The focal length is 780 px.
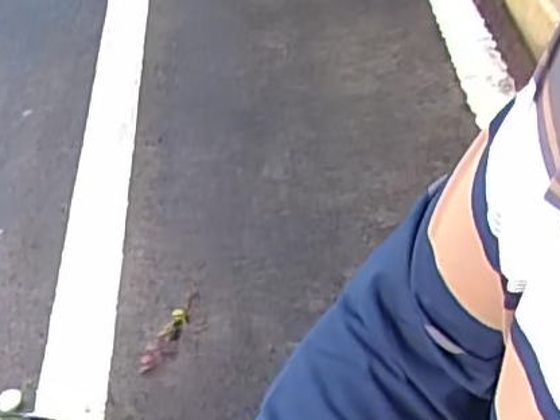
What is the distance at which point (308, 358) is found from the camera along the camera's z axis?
1.311 feet

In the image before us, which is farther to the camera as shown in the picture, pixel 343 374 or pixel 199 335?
pixel 199 335

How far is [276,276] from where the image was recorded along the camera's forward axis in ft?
6.69

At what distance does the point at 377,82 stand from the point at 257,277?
1.14 metres

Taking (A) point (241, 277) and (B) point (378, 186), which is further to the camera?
(B) point (378, 186)

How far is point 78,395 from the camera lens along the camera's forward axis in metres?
1.78

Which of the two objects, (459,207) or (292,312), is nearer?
(459,207)

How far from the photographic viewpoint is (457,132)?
8.572 ft

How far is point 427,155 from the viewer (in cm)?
247.6

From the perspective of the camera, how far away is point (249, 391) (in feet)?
5.83

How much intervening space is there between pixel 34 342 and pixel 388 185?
109.7 centimetres

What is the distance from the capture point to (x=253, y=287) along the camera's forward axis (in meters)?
2.00

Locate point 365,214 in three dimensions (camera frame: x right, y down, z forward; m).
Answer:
(0.247, 0.014, 2.235)

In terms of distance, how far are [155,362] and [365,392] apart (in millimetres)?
1492

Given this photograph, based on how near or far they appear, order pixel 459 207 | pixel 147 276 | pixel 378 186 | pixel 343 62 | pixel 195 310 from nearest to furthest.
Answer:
pixel 459 207
pixel 195 310
pixel 147 276
pixel 378 186
pixel 343 62

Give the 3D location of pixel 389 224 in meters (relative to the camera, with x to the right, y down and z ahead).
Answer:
(0.308, 0.040, 2.171)

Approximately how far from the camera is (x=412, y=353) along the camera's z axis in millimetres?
391

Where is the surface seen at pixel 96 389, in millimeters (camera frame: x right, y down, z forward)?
(-414, 406, 1775)

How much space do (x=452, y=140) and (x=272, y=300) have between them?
3.095ft

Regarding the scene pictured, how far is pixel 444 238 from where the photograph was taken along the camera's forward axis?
0.36 metres

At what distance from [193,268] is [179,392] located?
1.233 ft

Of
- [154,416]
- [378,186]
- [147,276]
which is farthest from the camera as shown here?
[378,186]

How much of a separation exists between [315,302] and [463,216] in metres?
1.61
